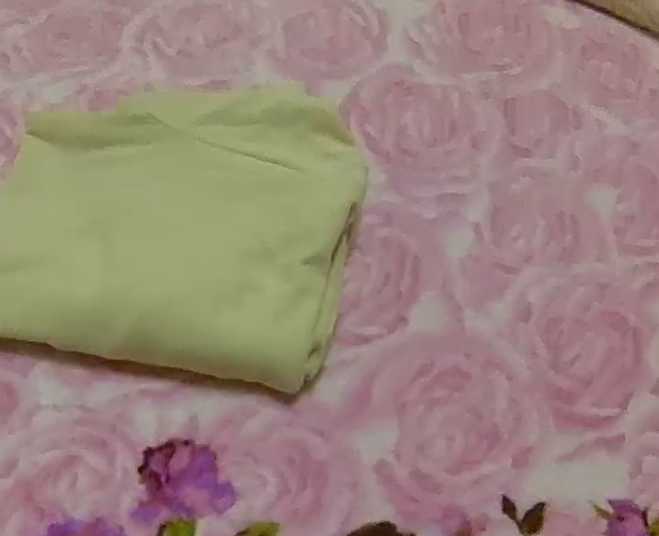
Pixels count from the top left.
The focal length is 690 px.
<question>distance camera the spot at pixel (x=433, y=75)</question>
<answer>0.578 m</answer>
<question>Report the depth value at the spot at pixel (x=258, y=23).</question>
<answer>0.608 m</answer>
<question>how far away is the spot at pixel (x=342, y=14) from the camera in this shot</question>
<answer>0.617 m</answer>
